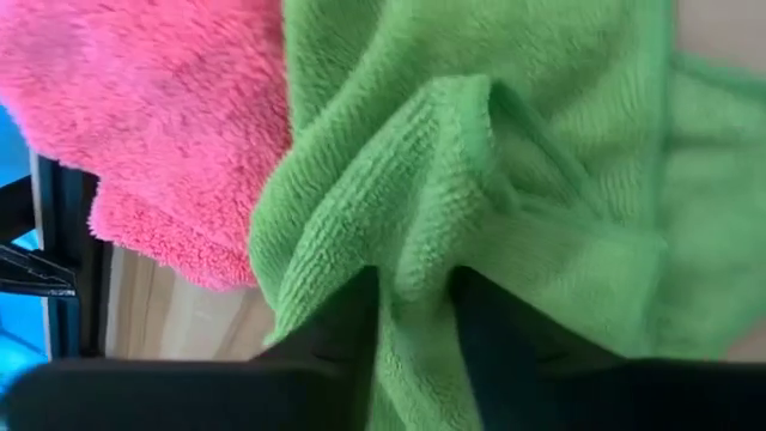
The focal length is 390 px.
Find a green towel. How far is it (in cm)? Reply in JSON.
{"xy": [476, 159], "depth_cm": 7.9}
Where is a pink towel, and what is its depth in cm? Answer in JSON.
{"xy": [141, 79], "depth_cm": 10.3}
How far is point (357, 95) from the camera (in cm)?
9.0
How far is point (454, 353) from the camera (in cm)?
10.6
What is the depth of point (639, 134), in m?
0.102
